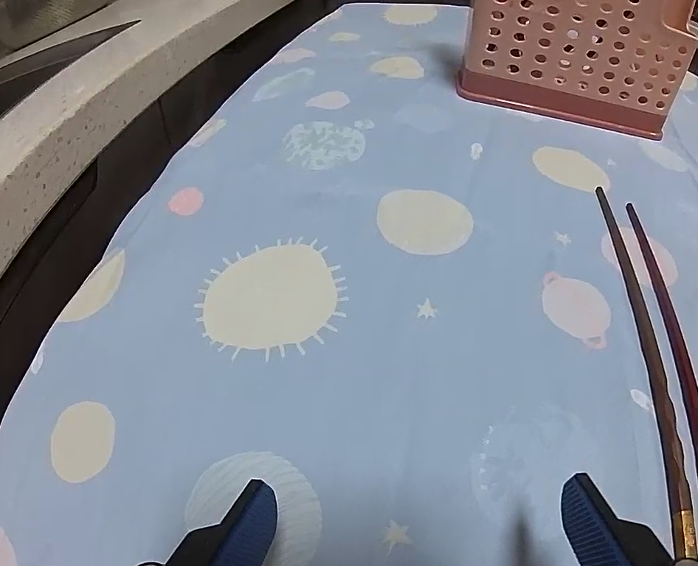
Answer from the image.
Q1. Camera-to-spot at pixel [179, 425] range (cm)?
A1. around 15.9 cm

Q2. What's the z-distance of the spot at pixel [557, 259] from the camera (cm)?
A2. around 21.0 cm

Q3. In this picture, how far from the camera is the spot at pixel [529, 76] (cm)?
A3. around 30.6 cm

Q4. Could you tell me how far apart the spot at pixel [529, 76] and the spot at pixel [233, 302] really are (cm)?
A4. around 27.3 cm

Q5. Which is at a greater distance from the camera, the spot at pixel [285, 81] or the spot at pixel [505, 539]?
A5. the spot at pixel [285, 81]

